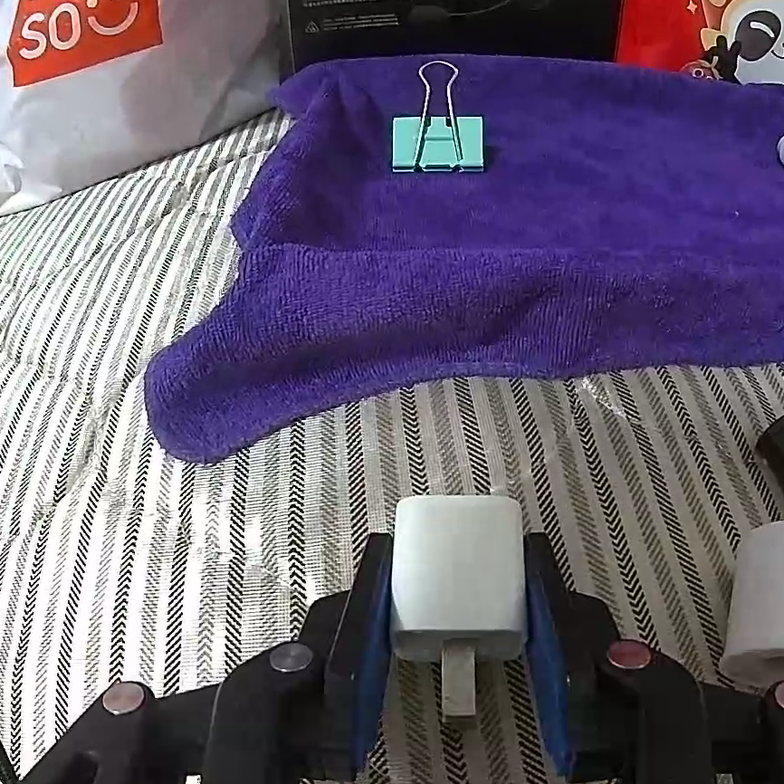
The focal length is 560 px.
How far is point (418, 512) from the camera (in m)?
0.107
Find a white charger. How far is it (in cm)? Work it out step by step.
Pixel: (457, 572)
Edge pixels: (392, 606), (525, 606)
Size in pixels = 525 − 392 = 133 px
Physical size ≈ 2.5 cm
Depth = focal length × physical size / size in pixels = 560 × 2.5 / 133 = 10.5 cm
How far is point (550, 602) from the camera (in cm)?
9.3
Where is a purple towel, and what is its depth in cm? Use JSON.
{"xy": [634, 221], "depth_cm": 21.3}
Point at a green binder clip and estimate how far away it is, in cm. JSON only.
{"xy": [422, 143], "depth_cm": 23.0}
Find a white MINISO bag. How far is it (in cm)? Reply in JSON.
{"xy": [95, 4], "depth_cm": 16.4}
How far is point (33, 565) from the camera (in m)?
0.120
